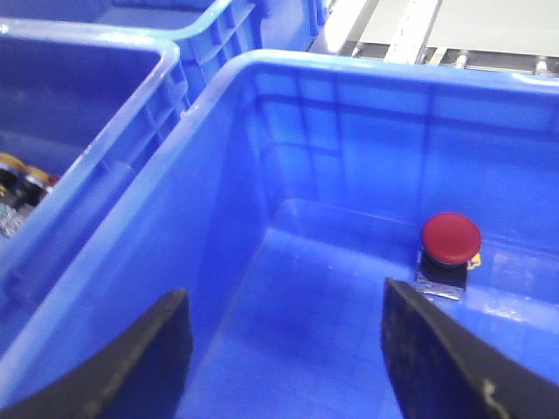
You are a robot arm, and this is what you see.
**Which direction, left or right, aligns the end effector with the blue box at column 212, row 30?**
left

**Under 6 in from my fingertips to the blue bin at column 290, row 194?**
no

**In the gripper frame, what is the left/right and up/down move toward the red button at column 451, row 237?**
4.3 in to the right, 1.9 in down

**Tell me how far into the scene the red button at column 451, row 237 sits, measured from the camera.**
10.9 in

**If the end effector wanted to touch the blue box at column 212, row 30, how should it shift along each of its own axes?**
2.1 in to the left, 3.0 in up, 10.9 in forward

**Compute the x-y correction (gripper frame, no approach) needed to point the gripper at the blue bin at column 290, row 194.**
0.4 in to the right, 2.5 in down

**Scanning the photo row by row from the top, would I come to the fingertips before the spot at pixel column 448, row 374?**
yes

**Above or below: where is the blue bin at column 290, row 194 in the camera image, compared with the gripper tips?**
above

